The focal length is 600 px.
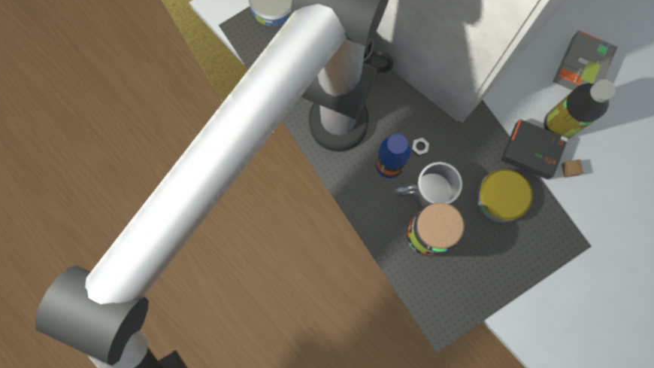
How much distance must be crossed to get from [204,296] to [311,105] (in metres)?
1.019

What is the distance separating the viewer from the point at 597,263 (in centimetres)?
98.4

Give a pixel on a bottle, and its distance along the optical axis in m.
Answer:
(392, 156), 0.901 m

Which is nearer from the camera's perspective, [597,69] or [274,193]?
[597,69]

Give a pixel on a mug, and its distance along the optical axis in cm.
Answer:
(434,185), 100.8 cm

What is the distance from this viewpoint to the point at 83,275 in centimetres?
62.4

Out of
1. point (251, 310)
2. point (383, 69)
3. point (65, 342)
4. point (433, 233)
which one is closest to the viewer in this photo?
point (65, 342)

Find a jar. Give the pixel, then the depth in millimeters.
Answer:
(435, 229), 870 millimeters

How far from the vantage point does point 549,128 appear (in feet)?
3.314

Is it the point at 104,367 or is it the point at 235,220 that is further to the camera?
the point at 235,220

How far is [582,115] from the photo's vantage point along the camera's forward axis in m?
0.902

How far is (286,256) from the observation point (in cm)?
188.4

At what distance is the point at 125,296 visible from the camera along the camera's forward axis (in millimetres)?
608

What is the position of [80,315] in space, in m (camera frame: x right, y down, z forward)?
(-0.246, 0.131, 0.597)

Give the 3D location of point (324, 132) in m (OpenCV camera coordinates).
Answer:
(-0.004, -0.085, 0.997)

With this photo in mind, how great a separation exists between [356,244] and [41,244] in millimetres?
1003

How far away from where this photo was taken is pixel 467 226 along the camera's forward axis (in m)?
0.998

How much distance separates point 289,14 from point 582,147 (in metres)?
0.555

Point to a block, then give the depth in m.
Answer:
[572, 168], 0.990 m

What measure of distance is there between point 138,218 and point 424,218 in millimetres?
426

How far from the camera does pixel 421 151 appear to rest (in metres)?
1.010
